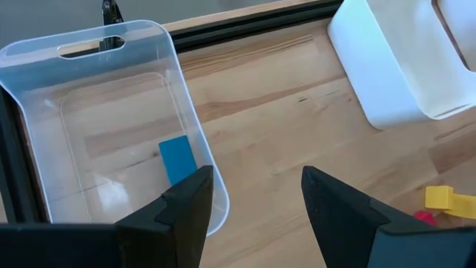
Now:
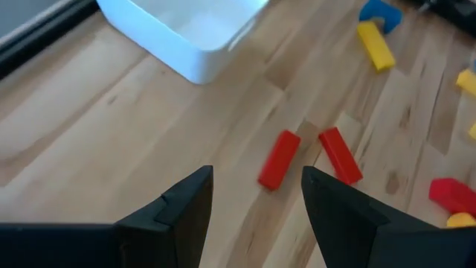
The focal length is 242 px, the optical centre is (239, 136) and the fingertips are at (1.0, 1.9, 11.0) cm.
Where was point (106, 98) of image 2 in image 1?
[299, 96]
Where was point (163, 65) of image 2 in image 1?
[353, 93]
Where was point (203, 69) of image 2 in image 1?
[391, 120]
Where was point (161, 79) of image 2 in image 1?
[345, 104]
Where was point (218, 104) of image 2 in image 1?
[379, 152]
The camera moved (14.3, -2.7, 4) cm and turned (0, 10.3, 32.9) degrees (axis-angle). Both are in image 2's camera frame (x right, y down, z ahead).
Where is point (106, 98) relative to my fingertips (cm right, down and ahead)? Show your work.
In image 1: (299, 96)
Lens distortion: small
Without the rotation = (299, 96) rotated by (0, -10.3, -32.9) degrees = (226, 83)
Parallax in x = 226 - 106 = 120 px
Pixels from centre = 226 - 239 = -13 px
Depth = (focal length × move right - pixels from centre × move ahead) / parallax = (242 × 14.3 - (-13) × 4) / 120 = (3460.6 - (-52)) / 120 = 3512.6 / 120 = 29.3 cm
Right of the camera ≈ -16.3 cm
Down from the camera ≈ -4.6 cm
Offset = (right, down, depth) - fingertips = (-16.3, -4.6, 29.3) - (1.0, 1.9, 11.0) = (-17.3, -6.5, 18.3) cm
Would the fingertips close on that exact spot? no
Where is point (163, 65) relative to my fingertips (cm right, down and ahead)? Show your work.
In image 1: (353, 93)
Lens distortion: small
Without the rotation = (353, 93) rotated by (0, -10.3, -32.9) degrees = (267, 55)
Parallax in x = 267 - 163 = 104 px
Pixels from centre = 267 - 239 = 28 px
Depth = (focal length × move right - pixels from centre × move ahead) / parallax = (242 × 14.3 - 28 × 4) / 104 = (3460.6 - 112) / 104 = 3348.6 / 104 = 32.2 cm
Right of the camera = (x - centre x) × depth / focal length = (163 - 239) × 32.2 / 242 = -10.1 cm
Down from the camera = (y - centre y) × depth / focal length = (65 - 136) × 32.2 / 242 = -9.4 cm
Offset = (right, down, depth) - fingertips = (-10.1, -9.4, 32.2) - (1.0, 1.9, 11.0) = (-11.1, -11.3, 21.2) cm
Would the fingertips close on that exact spot? no
